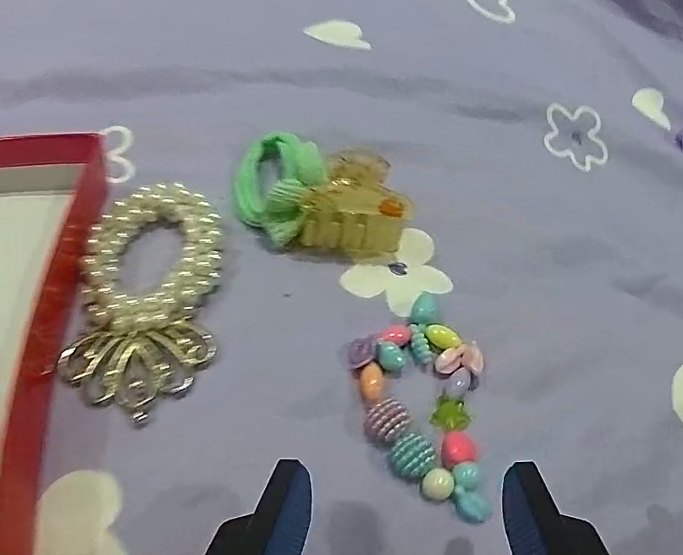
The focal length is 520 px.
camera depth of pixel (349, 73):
255 mm
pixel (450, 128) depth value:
247 mm
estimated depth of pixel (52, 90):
231 mm
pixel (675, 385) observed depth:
191 mm
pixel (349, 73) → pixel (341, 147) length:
55 mm
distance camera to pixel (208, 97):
234 mm
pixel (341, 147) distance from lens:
227 mm
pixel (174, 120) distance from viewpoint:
226 mm
